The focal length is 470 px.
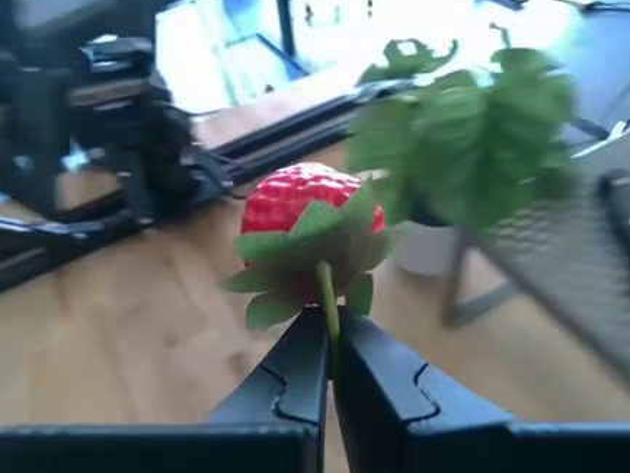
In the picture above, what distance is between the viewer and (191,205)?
574 millimetres

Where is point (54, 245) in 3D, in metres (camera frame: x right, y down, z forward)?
(-0.300, 0.010, 0.523)

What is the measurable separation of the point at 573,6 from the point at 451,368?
118.67 inches

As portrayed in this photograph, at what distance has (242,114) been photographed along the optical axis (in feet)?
2.386

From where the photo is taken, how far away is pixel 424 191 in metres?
0.338

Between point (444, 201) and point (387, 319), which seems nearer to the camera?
point (444, 201)

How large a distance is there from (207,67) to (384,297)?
8.266 ft

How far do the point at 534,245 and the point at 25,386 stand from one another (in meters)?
0.459

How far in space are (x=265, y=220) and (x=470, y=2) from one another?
3292 mm

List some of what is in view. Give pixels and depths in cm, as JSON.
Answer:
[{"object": "red toy strawberry", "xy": [309, 211], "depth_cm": 10.4}]

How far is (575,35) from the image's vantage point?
2494 millimetres

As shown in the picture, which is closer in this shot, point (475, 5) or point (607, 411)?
point (607, 411)

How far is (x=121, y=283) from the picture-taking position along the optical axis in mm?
512

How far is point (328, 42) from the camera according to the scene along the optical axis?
274.3 cm

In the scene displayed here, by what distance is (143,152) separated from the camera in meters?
0.527

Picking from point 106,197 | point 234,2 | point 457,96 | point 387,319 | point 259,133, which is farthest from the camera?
point 234,2

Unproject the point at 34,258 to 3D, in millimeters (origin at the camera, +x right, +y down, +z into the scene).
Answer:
(-326, 25, 525)

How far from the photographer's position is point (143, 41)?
0.958ft
